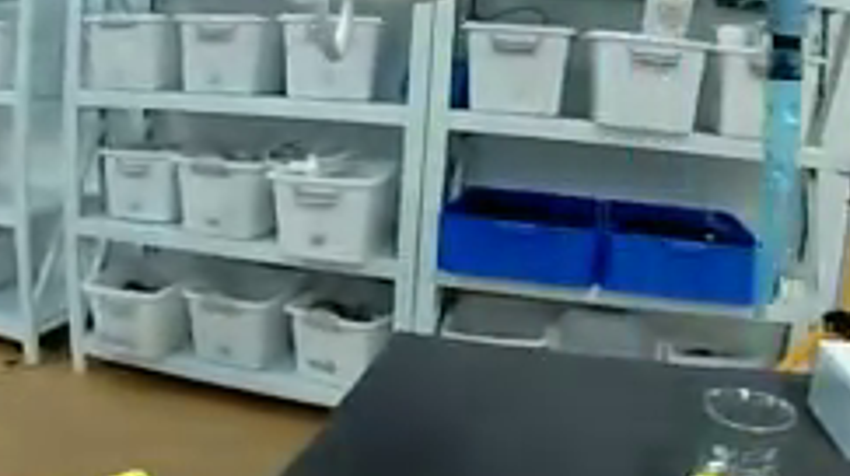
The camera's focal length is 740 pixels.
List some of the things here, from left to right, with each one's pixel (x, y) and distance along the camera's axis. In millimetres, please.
white storage bin: [124, 50], 2119 mm
white storage bin: [138, 320], 2200 mm
white storage bin: [141, 187], 2235 mm
white plastic container: [222, 54], 2079 mm
white storage bin: [222, 197], 2082 mm
white storage bin: [309, 71], 2007 mm
white storage bin: [334, 211], 1919 mm
white storage bin: [334, 341], 2114 mm
blue plastic bin: [484, 232], 1874 mm
white storage bin: [512, 68], 1882 mm
white storage bin: [652, 85], 1709 mm
blue plastic bin: [673, 253], 1773 mm

